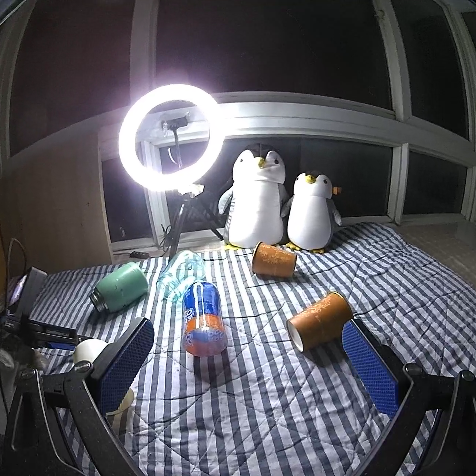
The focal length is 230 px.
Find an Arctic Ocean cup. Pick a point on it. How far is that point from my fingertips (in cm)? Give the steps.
Where the fingertips would meet: pixel (249, 316), depth ≈ 12.9 cm
Arctic Ocean cup: pixel (204, 320), depth ≈ 29.9 cm
Ahead = object depth - fingertip depth = 29.9 - 12.9 = 17.0 cm
Right of the fingertips ≈ -6.0 cm
Down from the fingertips ≈ 5.6 cm
Straight-line distance = sqrt(ahead^2 + right^2 + down^2) = sqrt(17.0^2 + (-6.0)^2 + 5.6^2) = 18.9 cm
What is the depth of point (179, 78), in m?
0.495
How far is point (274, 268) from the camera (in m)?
0.460
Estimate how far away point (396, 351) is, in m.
0.271
